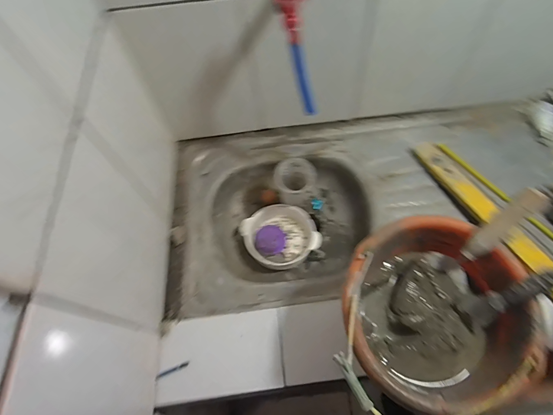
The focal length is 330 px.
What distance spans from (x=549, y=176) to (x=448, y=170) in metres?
0.282

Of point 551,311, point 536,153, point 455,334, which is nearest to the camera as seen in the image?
point 455,334

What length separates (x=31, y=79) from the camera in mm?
417

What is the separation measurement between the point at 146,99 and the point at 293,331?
57.8cm

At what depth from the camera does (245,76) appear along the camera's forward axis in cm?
77.2

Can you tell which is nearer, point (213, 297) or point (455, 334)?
point (455, 334)

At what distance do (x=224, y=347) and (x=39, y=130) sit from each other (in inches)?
18.60

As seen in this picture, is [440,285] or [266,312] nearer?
[440,285]

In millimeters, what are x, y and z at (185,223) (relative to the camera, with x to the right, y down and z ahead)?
(-217, 38, 811)

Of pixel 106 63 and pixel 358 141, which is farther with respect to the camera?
pixel 358 141

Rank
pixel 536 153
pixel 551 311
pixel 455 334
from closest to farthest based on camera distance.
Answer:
pixel 455 334
pixel 551 311
pixel 536 153

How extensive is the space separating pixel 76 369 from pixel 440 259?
0.652m

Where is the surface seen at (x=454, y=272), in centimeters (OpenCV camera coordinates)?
(30.5, 11.2, 54.6)

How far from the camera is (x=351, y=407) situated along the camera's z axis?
3.807 feet

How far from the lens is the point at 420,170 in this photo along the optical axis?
2.723ft

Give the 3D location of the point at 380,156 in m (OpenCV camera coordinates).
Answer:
(0.283, -0.140, 0.881)

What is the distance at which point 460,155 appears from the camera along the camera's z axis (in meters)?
0.907

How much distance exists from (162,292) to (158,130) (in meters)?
0.359

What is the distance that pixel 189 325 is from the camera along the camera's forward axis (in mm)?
675

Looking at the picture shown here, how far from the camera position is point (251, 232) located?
34.00 inches

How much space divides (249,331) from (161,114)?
20.97 inches

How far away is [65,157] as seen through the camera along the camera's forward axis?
456 mm

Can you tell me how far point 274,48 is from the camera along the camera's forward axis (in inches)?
27.59
